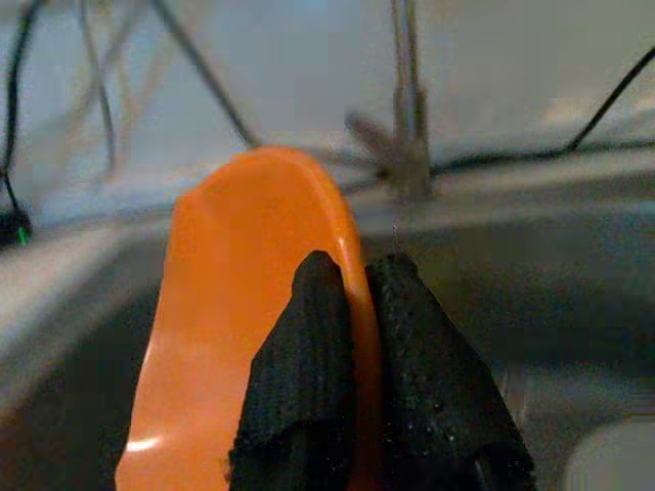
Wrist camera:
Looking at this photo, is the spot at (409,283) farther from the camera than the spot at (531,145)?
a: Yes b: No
b
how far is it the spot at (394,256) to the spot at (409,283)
1.1 cm.
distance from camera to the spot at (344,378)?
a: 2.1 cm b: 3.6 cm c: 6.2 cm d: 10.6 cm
c
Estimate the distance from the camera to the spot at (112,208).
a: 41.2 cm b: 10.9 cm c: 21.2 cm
a
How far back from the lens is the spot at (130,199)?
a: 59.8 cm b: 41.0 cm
b
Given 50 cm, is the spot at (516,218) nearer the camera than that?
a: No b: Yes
b
